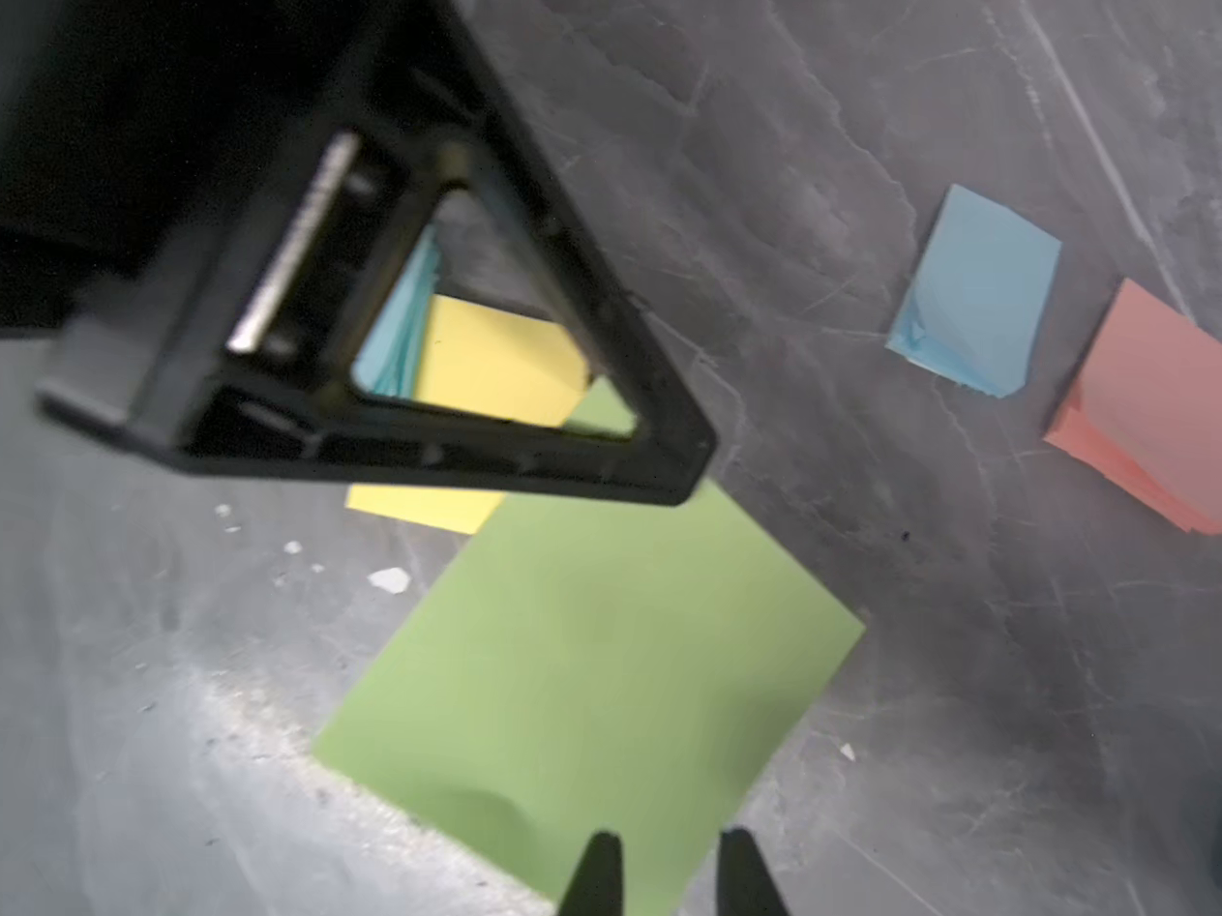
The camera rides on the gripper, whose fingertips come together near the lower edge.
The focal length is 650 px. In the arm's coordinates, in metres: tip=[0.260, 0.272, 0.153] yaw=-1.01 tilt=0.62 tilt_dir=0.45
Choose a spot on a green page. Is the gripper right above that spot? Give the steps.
Green page: at (593, 684)
Going straight down, the gripper lands at: (645, 813)
Error right in the image ≈ -0.010 m
Error up in the image ≈ 0.023 m
Image right, in the arm's axes = (cos(yaw), sin(yaw)) = (cos(-1.01), sin(-1.01)) = (0.532, -0.847)
Image up, in the arm's axes = (-sin(yaw), cos(yaw)) = (0.847, 0.532)
Move = error right × image right + error up × image up = -0.010 × (0.532, -0.847) + 0.023 × (0.847, 0.532) = (0.014, 0.021) m
Target = tip + move = (0.260, 0.272) + (0.014, 0.021) = (0.274, 0.293) m
Distance to move = √(0.014² + 0.021²) = 0.025 m
Lined up (within 0.02 m)? 0.025 ≥ 0.02, so no
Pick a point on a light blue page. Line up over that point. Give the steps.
Light blue page: at (973, 305)
Going straight down, the gripper lands at: (645, 813)
Error right in the image ≈ 0.131 m
Error up in the image ≈ 0.143 m
Image right, in the arm's axes = (cos(yaw), sin(yaw)) = (cos(-1.01), sin(-1.01)) = (0.532, -0.847)
Image up, in the arm's axes = (-sin(yaw), cos(yaw)) = (0.847, 0.532)
Move = error right × image right + error up × image up = 0.131 × (0.532, -0.847) + 0.143 × (0.847, 0.532) = (0.191, -0.035) m
Target = tip + move = (0.260, 0.272) + (0.191, -0.035) = (0.451, 0.237) m
Distance to move = √(0.191² + (-0.035)²) = 0.194 m
Lined up before the move (within 0.02 m)? 0.194 ≥ 0.02, so no
